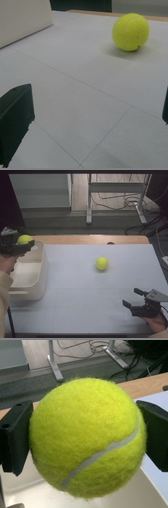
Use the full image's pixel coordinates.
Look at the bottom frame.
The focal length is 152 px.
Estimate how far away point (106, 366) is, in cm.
179.9
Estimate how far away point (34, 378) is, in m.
1.604
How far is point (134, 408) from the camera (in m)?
0.068
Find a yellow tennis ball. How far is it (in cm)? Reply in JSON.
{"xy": [87, 436], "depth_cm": 5.6}
